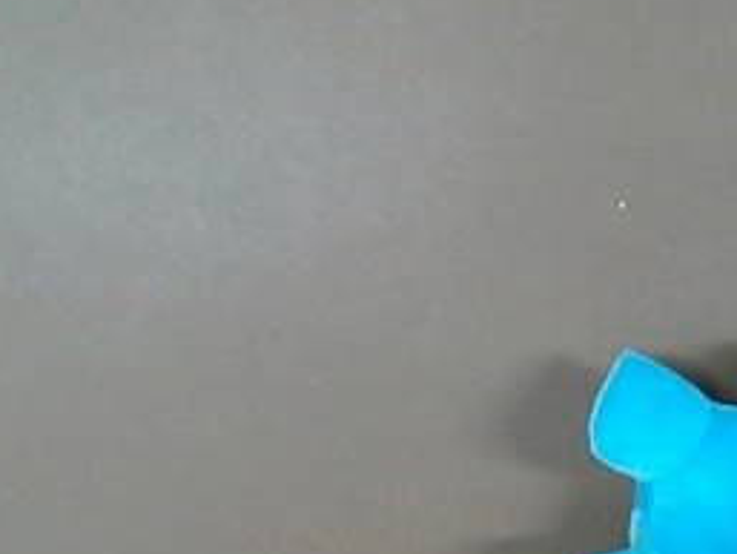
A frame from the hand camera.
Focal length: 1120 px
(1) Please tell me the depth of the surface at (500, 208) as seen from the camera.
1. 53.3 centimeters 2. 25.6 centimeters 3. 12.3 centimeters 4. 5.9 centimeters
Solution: 1. 53.3 centimeters
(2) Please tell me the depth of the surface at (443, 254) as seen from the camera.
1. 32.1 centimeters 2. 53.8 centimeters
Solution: 2. 53.8 centimeters
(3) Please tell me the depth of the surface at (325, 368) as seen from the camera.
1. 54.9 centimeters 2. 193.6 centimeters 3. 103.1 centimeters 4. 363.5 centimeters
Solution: 1. 54.9 centimeters
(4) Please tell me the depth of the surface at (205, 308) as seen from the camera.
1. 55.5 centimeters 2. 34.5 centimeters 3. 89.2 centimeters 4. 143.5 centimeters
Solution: 1. 55.5 centimeters
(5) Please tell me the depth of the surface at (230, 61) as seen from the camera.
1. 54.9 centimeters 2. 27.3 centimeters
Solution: 1. 54.9 centimeters
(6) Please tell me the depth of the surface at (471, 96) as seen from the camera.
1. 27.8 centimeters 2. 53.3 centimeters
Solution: 2. 53.3 centimeters
